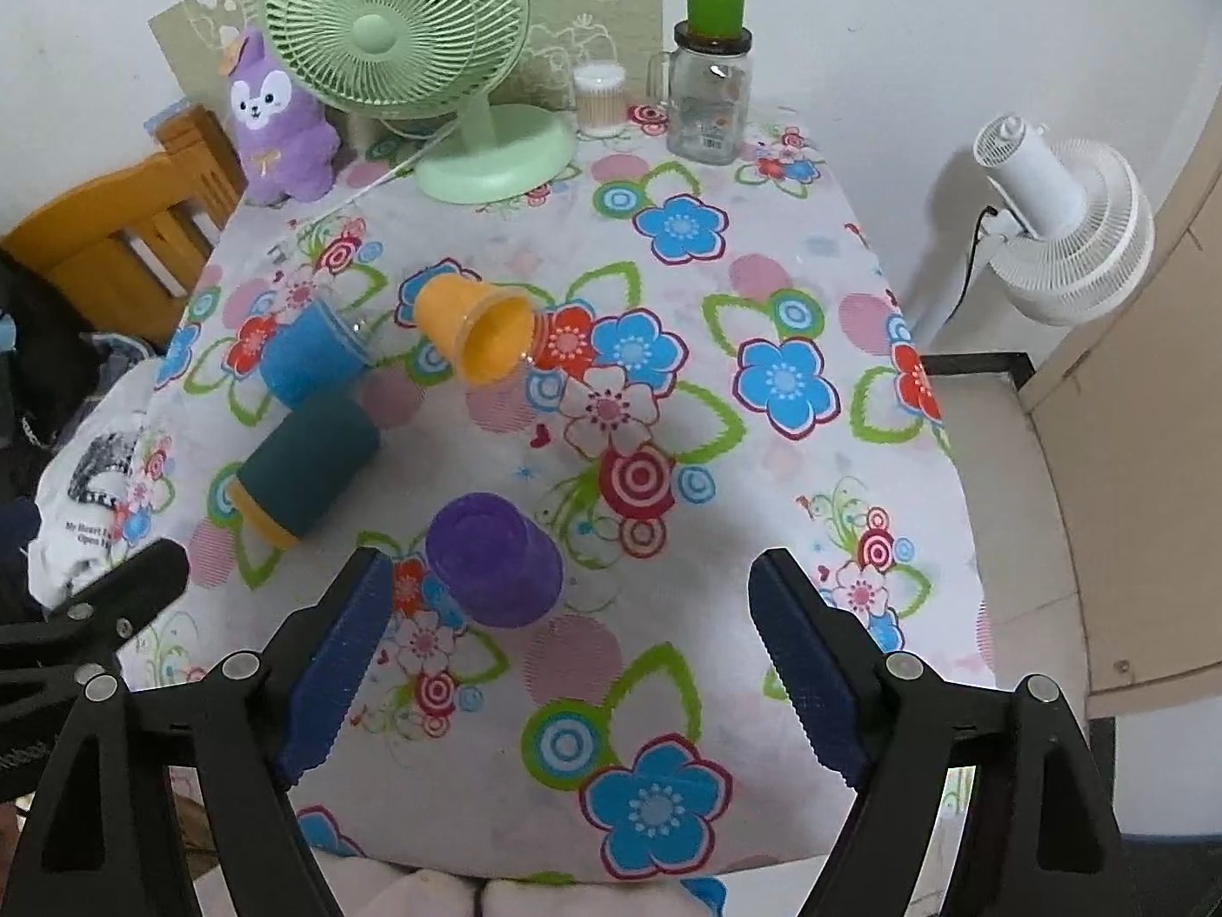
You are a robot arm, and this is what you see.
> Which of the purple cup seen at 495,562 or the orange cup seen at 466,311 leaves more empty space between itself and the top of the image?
The purple cup.
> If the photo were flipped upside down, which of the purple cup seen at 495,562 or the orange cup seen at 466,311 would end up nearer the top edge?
The purple cup.
